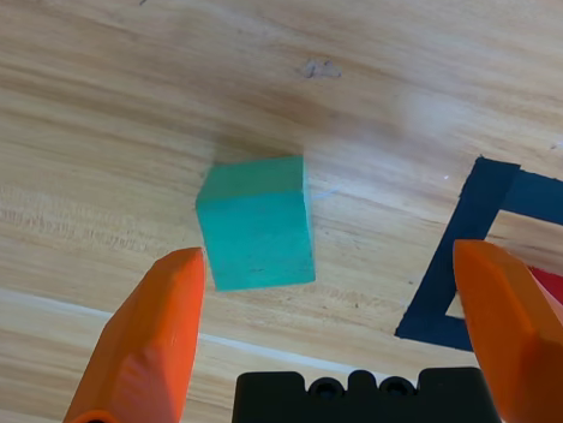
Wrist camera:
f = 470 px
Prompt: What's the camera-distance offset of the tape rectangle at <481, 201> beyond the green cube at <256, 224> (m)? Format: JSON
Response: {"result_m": 0.035}

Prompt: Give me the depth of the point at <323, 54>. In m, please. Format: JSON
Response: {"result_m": 0.189}

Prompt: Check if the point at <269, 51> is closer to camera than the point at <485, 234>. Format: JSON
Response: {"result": true}

